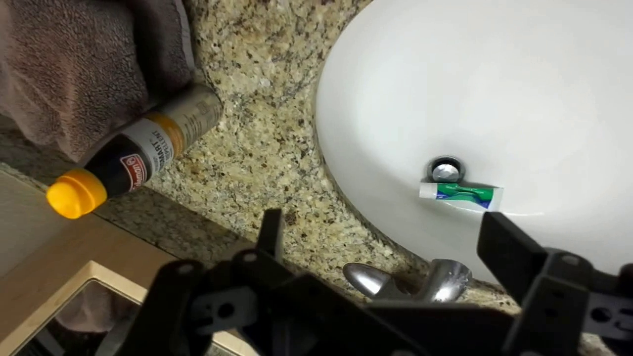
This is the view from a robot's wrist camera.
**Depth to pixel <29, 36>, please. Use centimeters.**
30.6

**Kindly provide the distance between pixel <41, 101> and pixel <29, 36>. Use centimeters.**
5.7

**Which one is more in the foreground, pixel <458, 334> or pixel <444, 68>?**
pixel <458, 334>

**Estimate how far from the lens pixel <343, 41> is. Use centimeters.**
34.3

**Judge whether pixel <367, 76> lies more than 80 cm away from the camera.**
No.

